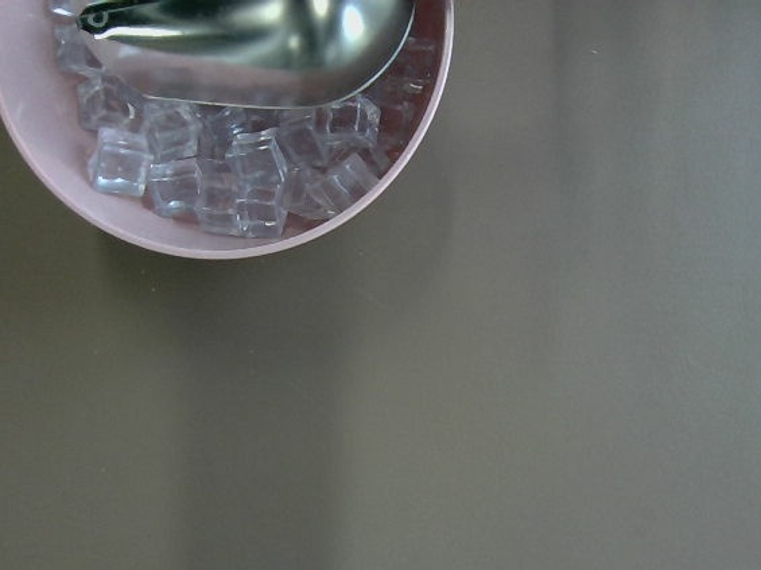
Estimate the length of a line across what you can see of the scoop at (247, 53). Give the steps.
Physical size ≈ 13.7 cm
Edges: (94, 53), (396, 53)
Size in the image = 396 − 94 = 302 px
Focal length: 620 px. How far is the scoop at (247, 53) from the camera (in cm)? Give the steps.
Depth = focal length × physical size / size in the image = 620 × 13.7 / 302 = 28.1 cm
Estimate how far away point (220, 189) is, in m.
0.311
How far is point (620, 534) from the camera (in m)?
0.364
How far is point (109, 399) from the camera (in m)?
0.364
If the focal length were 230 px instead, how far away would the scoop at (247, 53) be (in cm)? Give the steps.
Depth = focal length × physical size / size in the image = 230 × 13.7 / 302 = 10.4 cm
